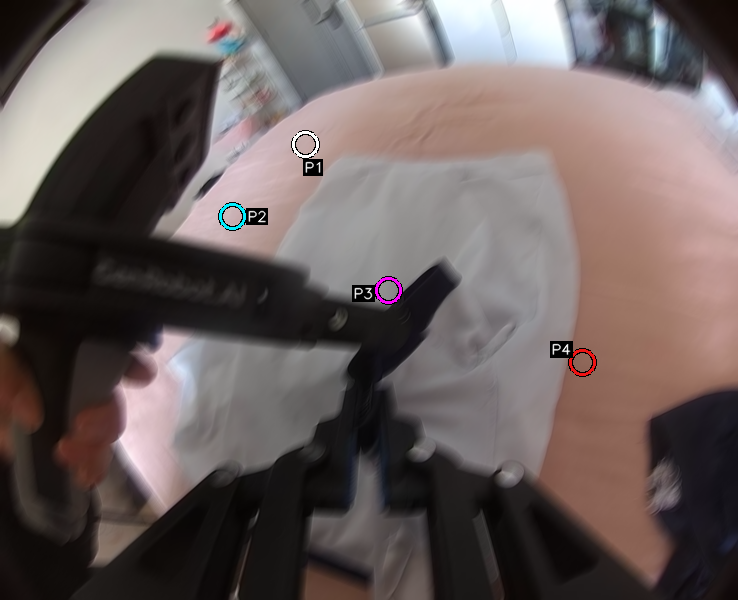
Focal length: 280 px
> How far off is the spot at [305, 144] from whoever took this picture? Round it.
24 inches
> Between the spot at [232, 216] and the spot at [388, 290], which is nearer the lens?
the spot at [388, 290]
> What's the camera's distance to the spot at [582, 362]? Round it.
6 inches
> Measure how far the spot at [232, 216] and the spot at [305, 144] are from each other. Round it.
11 inches
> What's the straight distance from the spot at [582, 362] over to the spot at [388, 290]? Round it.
7 inches
